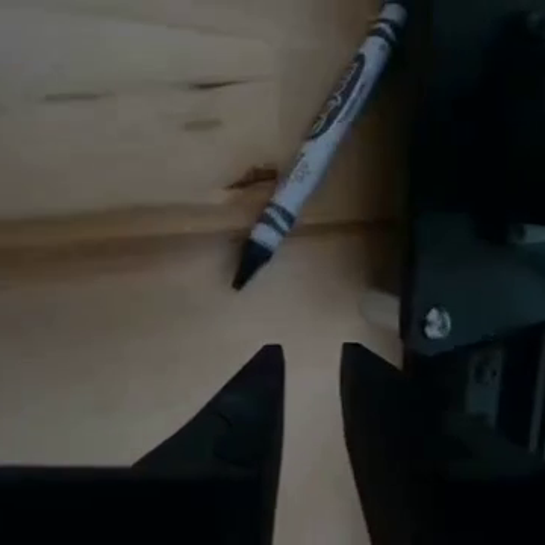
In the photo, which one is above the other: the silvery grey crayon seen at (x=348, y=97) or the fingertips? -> the silvery grey crayon seen at (x=348, y=97)
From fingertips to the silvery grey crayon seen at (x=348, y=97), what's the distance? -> 2.7 in
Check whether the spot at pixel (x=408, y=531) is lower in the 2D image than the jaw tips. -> yes
